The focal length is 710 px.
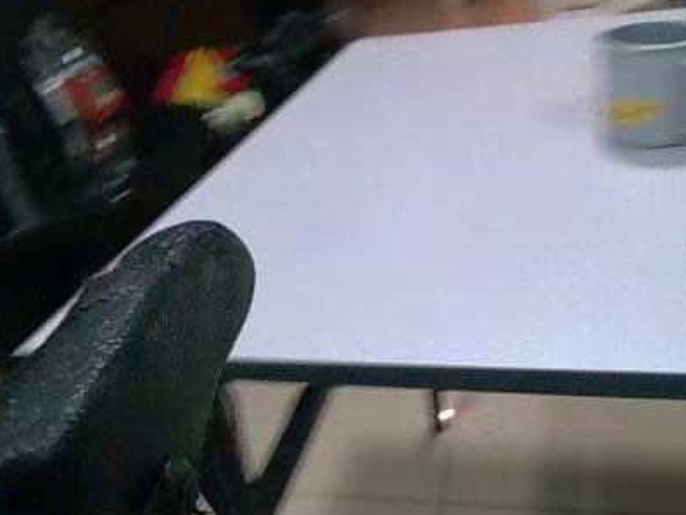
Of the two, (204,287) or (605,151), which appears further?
(605,151)

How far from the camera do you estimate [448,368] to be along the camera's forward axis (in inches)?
13.20

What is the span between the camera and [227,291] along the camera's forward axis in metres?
0.095

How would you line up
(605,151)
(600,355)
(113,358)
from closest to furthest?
(113,358) → (600,355) → (605,151)

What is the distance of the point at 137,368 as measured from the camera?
71 millimetres

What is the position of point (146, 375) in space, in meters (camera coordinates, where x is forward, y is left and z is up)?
(0.073, 0.019, -0.012)

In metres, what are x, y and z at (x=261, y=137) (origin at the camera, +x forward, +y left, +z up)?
(0.654, 0.074, 0.111)

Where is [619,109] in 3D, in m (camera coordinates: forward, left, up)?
(0.479, -0.196, 0.104)

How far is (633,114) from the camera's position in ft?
1.551

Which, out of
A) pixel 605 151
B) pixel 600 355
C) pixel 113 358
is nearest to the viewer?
pixel 113 358

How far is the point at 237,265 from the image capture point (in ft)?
0.327

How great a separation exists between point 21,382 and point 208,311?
2.6 centimetres

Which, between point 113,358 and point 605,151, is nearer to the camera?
point 113,358

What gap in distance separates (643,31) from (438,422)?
2.434 ft

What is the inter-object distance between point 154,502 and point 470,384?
0.275 meters

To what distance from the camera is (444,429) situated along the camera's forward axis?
1093 millimetres

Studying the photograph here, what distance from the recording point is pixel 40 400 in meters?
0.064

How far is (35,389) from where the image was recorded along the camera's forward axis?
0.065m

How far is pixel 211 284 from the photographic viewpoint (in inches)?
3.56

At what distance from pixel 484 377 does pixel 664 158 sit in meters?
0.226

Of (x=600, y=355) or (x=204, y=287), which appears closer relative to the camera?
(x=204, y=287)
